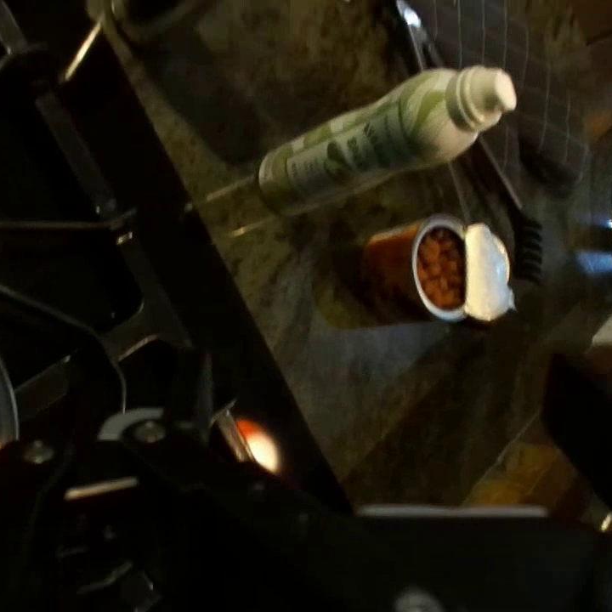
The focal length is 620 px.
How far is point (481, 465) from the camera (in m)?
0.63
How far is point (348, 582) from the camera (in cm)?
7.3
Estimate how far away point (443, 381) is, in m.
0.61
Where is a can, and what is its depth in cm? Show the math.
Pixel: (391, 264)
Edges: (361, 268), (509, 268)
Apparent size = 509 - 361 = 148 px
Physical size ≈ 13.5 cm
Depth = focal length × physical size / apparent size = 620 × 13.5 / 148 = 56.6 cm
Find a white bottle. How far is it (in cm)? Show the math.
Pixel: (417, 128)
Edges: (368, 105), (402, 170)
Apparent size = √((402 - 368)² + (170 - 105)²) = 73 px
Physical size ≈ 4.6 cm
Depth = focal length × physical size / apparent size = 620 × 4.6 / 73 = 39.1 cm
